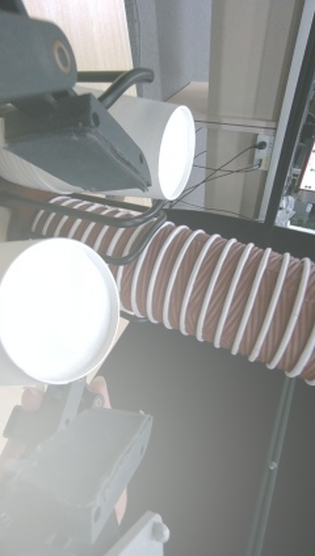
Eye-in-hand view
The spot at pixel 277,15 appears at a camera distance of 107.2 cm.
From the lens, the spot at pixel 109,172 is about 8.3 cm away.
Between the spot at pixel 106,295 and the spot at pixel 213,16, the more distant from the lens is the spot at pixel 213,16.
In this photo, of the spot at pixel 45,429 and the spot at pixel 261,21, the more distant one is the spot at pixel 261,21.
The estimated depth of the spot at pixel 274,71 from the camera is 118.7 cm.
